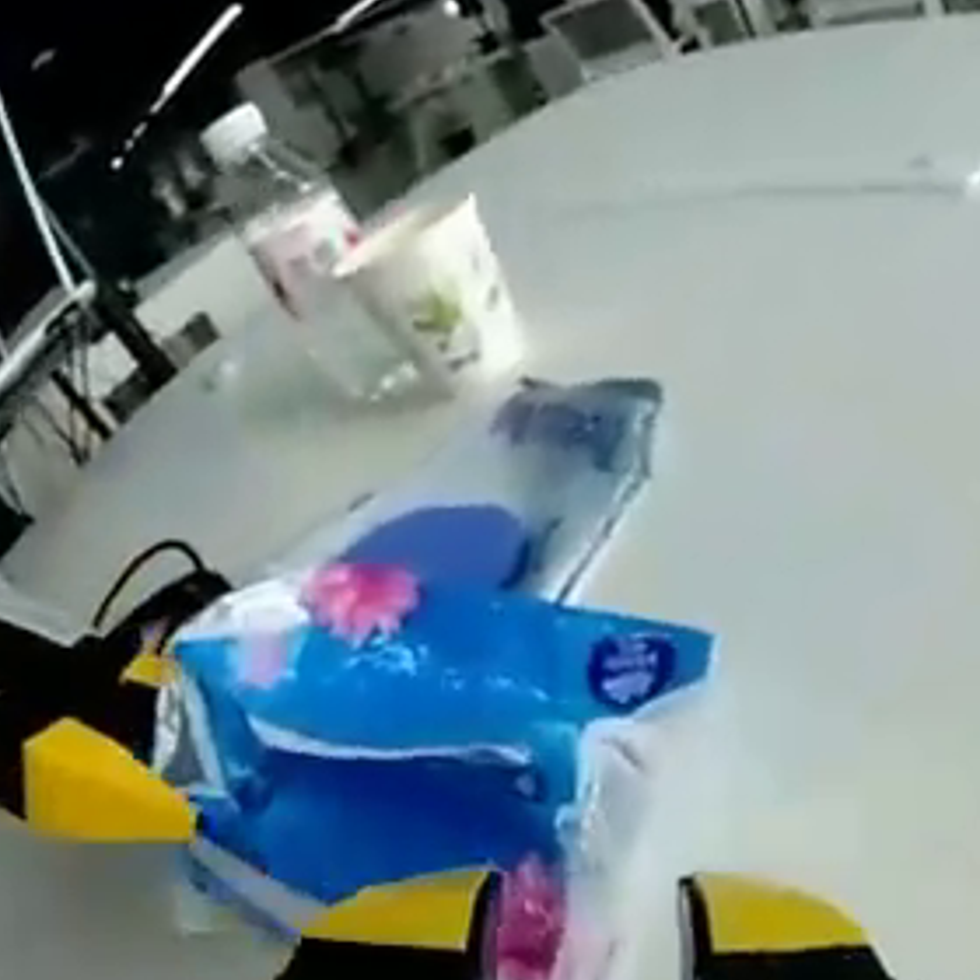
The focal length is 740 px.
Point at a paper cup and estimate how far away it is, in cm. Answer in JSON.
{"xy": [428, 281], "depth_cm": 29.9}
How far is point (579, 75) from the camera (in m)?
2.703
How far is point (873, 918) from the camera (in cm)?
11.9
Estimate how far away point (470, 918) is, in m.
0.088
